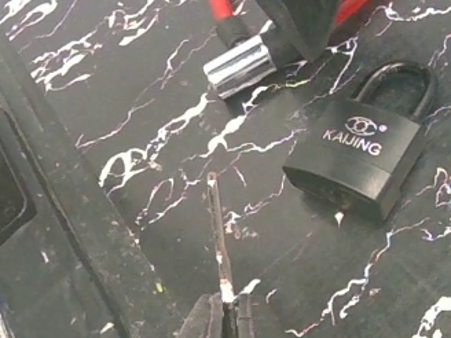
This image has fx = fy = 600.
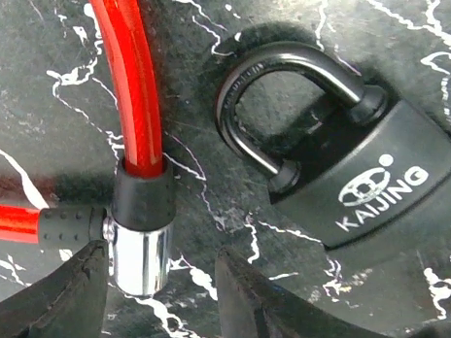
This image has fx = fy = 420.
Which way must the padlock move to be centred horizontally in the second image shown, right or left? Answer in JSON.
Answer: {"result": "left"}
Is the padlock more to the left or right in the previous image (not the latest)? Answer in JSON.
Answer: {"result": "right"}
